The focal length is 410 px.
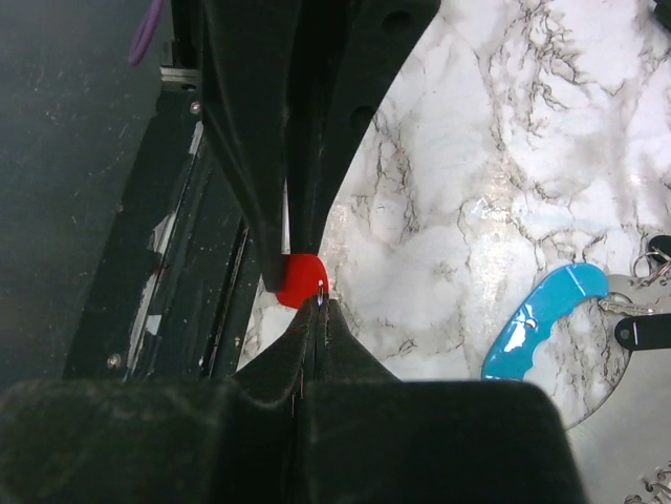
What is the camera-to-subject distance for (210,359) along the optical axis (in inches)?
12.84

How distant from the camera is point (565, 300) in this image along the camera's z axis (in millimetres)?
276

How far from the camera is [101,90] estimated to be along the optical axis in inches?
16.90

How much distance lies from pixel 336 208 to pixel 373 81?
215 mm

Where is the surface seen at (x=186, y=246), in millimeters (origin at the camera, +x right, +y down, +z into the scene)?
(-131, -7, 355)

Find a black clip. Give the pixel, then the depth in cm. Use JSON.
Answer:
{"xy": [645, 331], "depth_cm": 25.9}

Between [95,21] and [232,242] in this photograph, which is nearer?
[232,242]

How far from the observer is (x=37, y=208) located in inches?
15.71

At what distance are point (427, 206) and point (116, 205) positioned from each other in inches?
11.07

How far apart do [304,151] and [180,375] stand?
0.817 feet

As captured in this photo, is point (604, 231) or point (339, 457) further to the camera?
point (604, 231)

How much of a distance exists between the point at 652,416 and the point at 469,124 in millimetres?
238

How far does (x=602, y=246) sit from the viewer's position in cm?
28.6

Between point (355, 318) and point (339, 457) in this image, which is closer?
point (339, 457)

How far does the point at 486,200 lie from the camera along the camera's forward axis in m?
0.313

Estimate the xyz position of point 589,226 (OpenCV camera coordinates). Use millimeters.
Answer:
(180, -20, 292)

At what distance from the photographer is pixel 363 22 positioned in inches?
4.04

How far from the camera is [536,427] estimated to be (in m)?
0.032
